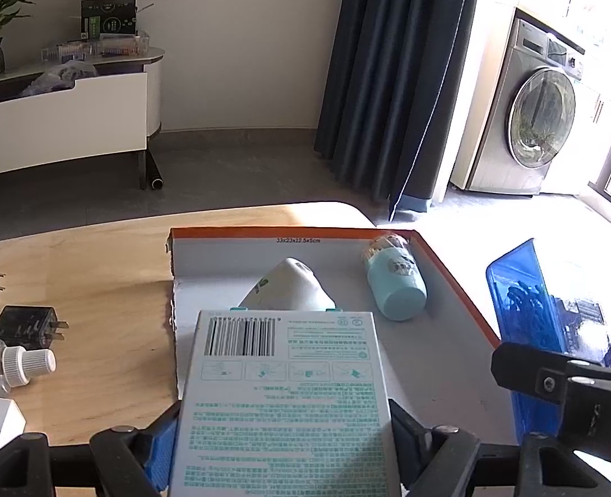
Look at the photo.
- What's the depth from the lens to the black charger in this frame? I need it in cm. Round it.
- The camera is separated from the black charger by 25 centimetres.
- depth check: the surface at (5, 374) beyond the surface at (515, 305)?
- yes
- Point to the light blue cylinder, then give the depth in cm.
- (397, 281), 32 centimetres
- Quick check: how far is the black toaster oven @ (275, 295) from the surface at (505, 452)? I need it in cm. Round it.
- I'd need a view that shows the black toaster oven, and this one doesn't.
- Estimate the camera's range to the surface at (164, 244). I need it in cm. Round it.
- From the lens, the surface at (164, 244) is about 39 centimetres away.
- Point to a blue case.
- (535, 334)
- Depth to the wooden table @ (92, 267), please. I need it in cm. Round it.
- The image puts the wooden table @ (92, 267) at a depth of 34 centimetres.
